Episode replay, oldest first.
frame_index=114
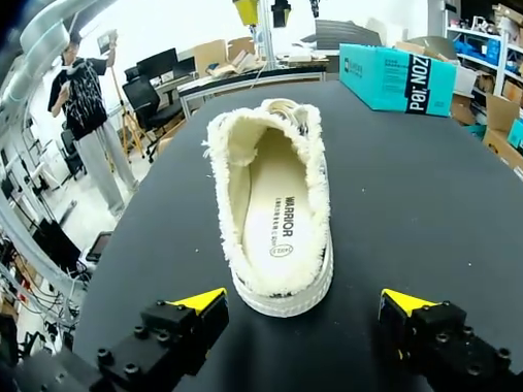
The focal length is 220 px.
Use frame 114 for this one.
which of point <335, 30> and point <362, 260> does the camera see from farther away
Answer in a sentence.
Point <335, 30> is the more distant one.
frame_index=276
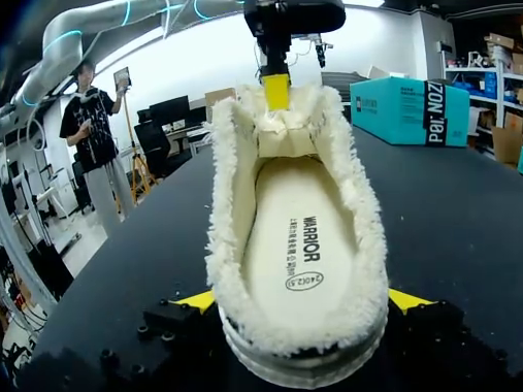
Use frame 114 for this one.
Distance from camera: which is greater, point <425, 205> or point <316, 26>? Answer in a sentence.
Point <316, 26> lies farther out.
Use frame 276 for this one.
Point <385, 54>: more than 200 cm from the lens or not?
Yep.
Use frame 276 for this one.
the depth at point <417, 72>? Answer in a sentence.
It's roughly 250.7 cm from the lens.
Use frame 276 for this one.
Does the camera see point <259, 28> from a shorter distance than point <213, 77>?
Yep.
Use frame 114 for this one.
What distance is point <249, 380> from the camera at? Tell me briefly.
Depth: 10.7 cm.
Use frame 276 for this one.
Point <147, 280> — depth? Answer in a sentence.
The camera is 14.4 cm from point <147, 280>.
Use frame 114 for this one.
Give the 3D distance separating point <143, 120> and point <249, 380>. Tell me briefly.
Roughly 264.4 cm in a straight line.
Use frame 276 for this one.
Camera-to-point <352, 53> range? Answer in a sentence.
The depth is 252.7 cm.
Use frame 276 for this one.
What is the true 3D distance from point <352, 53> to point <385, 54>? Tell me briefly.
Around 57.5 cm.
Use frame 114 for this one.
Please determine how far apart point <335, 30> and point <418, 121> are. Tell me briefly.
~273.2 cm
